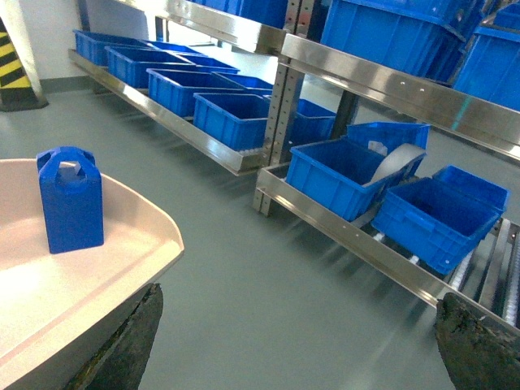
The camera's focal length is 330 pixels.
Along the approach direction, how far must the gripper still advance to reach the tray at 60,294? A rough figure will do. 11 centimeters.
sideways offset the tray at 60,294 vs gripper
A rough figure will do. Left: 17 centimeters.
